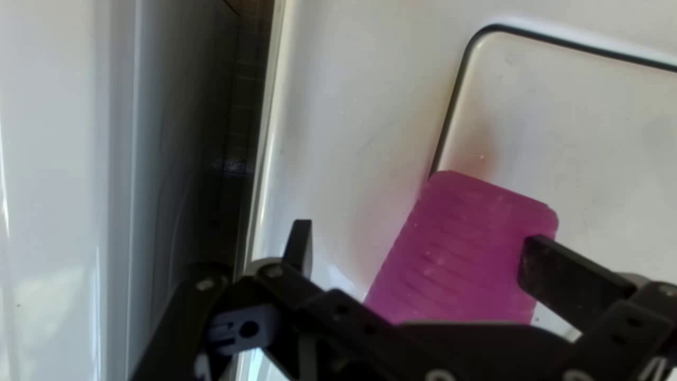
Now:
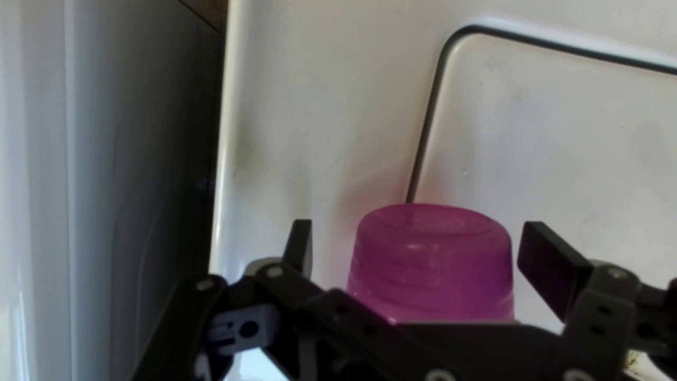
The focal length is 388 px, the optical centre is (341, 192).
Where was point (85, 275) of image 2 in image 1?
[141, 238]
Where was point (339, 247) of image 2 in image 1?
[367, 219]
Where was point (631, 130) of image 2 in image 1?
[637, 122]
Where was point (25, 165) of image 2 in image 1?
[107, 139]
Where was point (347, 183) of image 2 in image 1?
[377, 162]
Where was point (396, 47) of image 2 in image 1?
[426, 43]
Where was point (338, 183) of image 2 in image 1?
[369, 163]
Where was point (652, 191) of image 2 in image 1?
[654, 179]
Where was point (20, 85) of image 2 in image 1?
[107, 70]
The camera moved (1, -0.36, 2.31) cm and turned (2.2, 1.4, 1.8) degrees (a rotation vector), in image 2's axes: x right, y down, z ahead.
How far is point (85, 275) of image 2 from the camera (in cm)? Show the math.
Match in image 1: (141, 238)
Lens distortion: small
Without the rotation = (141, 238) rotated by (-2.2, -1.4, -1.8) degrees = (129, 260)
Disparity in x = 129 - 85 = 44 px
Pixels from centre = 129 - 341 = -212 px
Depth = (focal length * move right - pixels from centre * move ahead) / disparity = (388 * 1 - (-212) * 2.31) / 44 = (388 - (-489.72)) / 44 = 877.72 / 44 = 19.9 cm
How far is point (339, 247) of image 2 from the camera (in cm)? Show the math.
Match in image 1: (367, 219)
Lens distortion: small
Without the rotation = (367, 219) rotated by (-2.2, -1.4, -1.8) degrees = (359, 233)
Disparity in x = 359 - 339 = 20 px
Pixels from centre = 359 - 341 = 18 px
Depth = (focal length * move right - pixels from centre * move ahead) / disparity = (388 * 1 - 18 * 2.31) / 20 = (388 - 41.58) / 20 = 346.42 / 20 = 17.3 cm
